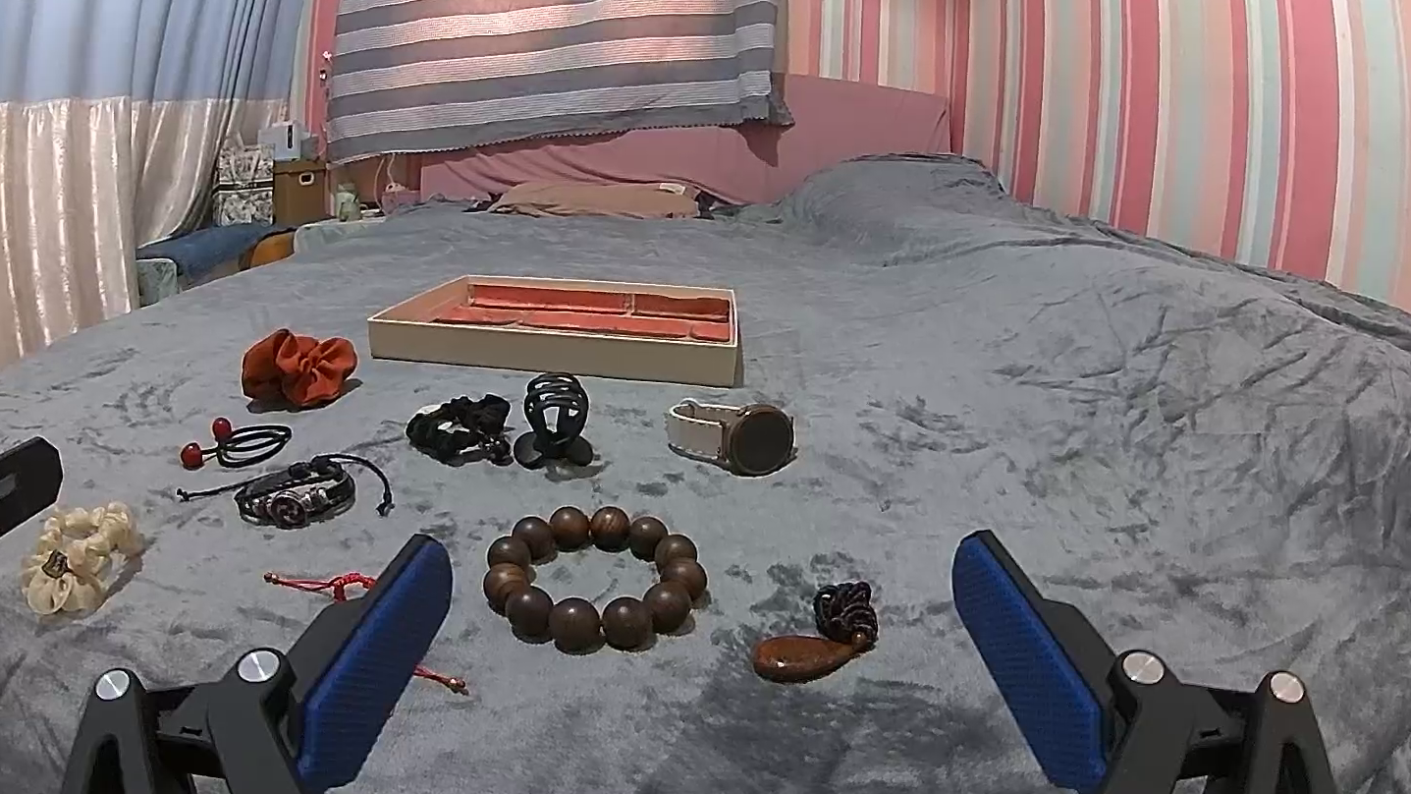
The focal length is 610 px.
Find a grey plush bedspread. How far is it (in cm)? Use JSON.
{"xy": [929, 362], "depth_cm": 54.2}
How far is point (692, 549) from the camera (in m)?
0.26
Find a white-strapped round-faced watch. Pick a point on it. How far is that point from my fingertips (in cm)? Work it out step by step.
Where the fingertips would meet: pixel (702, 536), depth ~ 12.9 cm
White-strapped round-faced watch: pixel (748, 441), depth ~ 35.6 cm
Ahead = object depth - fingertip depth = 35.6 - 12.9 = 22.7 cm
Right of the fingertips ~ 2.9 cm
Down from the fingertips ~ 0.6 cm
Straight-line distance = sqrt(ahead**2 + right**2 + down**2) = sqrt(22.7**2 + 2.9**2 + 0.6**2) = 22.9 cm
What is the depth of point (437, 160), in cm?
202.5
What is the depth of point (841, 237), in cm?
135.6
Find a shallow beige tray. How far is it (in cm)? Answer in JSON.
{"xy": [405, 331], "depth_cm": 48.7}
